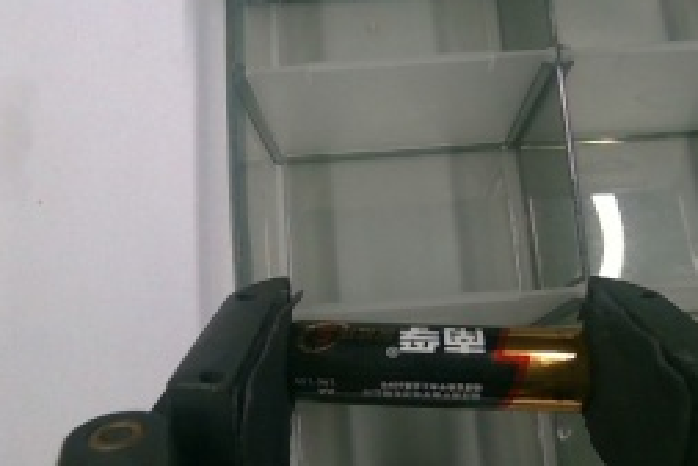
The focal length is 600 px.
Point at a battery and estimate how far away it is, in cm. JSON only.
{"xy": [360, 362], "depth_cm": 8.4}
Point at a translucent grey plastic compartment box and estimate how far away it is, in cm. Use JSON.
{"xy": [531, 122], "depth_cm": 14.3}
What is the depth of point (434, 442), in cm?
14.5
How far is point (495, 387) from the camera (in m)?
0.083
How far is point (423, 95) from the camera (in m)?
0.129
